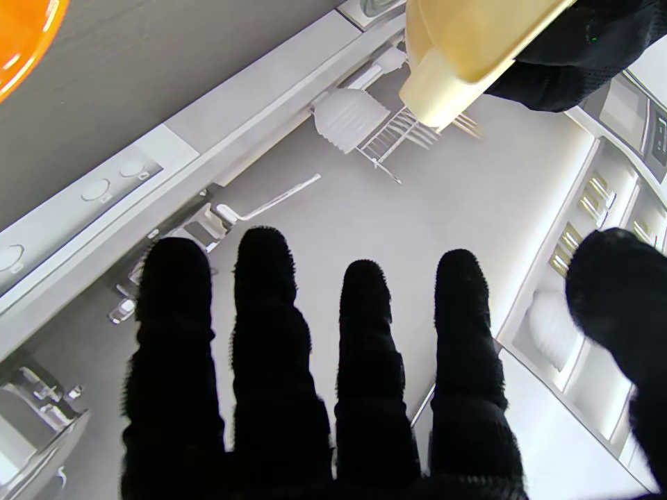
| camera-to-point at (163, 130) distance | 45.5 cm |
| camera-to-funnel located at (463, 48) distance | 15.2 cm |
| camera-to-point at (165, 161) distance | 44.3 cm |
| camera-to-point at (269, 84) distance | 50.9 cm |
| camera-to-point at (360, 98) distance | 53.5 cm |
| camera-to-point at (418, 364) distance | 43.4 cm |
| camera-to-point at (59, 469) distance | 32.8 cm |
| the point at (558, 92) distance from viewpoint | 24.2 cm |
